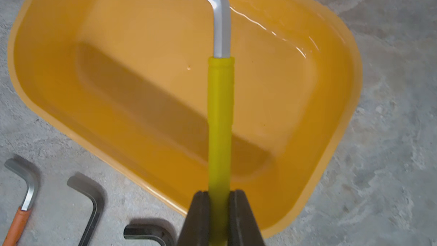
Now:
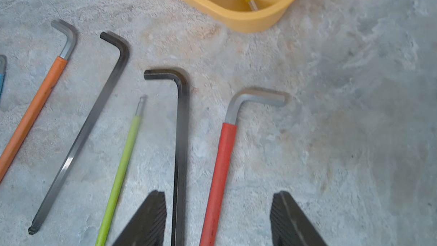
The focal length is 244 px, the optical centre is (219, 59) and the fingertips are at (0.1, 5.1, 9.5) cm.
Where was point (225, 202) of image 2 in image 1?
out of view
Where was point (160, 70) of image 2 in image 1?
[142, 227]
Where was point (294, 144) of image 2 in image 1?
out of view
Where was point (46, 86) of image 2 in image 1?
[10, 241]
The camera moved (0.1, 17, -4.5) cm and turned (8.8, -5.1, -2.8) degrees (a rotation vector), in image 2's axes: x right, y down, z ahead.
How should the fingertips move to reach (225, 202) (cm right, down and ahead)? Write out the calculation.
In image 1: out of view, so can't triangulate
Estimated depth ~ 22.6 cm
Right of the camera ~ 0.6 cm
Down from the camera ~ 12.3 cm
From the fingertips = (right, down, depth) - fingertips = (0.6, 12.3, 22.6) - (0.1, 5.1, 9.5) = (0.5, 7.2, 13.1) cm
If I closed now, would that point be between the fingertips? no
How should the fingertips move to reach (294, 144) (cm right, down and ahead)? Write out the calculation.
In image 1: out of view, so can't triangulate
Estimated depth ~ 22.6 cm
Right of the camera ~ 7.0 cm
Down from the camera ~ 7.3 cm
From the fingertips = (right, down, depth) - fingertips = (7.0, 7.3, 22.6) - (0.1, 5.1, 9.5) = (6.9, 2.2, 13.1) cm
If I closed now, would that point be between the fingertips? no
